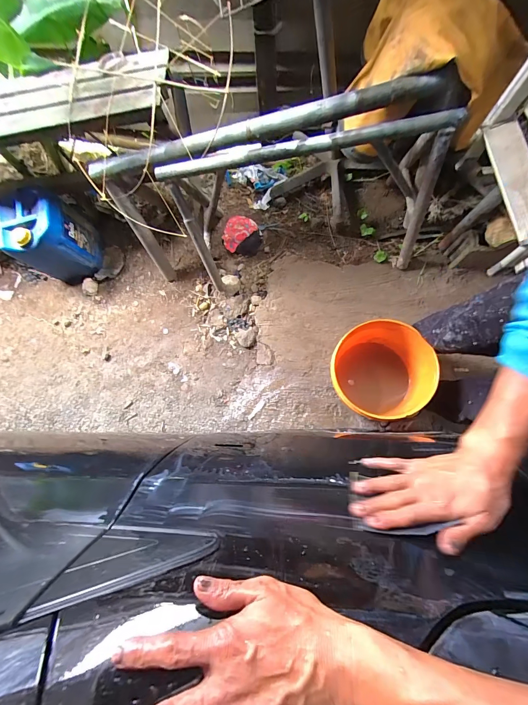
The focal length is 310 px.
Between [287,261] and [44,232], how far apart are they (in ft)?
3.31

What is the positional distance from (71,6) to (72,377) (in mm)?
1371

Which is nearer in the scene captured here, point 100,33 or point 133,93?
point 133,93

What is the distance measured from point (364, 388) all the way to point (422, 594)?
86.8cm

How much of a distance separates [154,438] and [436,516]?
20.61 inches

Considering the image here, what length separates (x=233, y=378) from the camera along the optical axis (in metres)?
1.34

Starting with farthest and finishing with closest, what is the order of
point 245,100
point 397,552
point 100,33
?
point 245,100
point 100,33
point 397,552

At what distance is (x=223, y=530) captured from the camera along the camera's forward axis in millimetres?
338

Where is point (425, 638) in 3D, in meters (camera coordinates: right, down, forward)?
(0.134, 0.237, 0.255)

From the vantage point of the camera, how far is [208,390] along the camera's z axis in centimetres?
134.4

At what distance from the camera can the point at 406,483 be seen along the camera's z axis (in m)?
0.38

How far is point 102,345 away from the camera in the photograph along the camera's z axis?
152.2 centimetres

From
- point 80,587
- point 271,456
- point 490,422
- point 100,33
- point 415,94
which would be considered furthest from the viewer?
point 100,33

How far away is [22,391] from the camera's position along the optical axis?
59.39 inches

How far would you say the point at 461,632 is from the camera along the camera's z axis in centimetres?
25.8

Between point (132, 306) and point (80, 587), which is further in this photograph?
point (132, 306)

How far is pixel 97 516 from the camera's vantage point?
34.8 centimetres

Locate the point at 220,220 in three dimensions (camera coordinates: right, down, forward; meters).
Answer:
(-0.207, -0.632, 1.472)

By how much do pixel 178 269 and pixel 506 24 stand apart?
55.45 inches

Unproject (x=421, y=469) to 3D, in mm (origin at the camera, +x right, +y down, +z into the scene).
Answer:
(200, 148, 389)

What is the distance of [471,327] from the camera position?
0.70 meters

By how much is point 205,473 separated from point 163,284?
1291mm

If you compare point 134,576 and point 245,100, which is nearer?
point 134,576
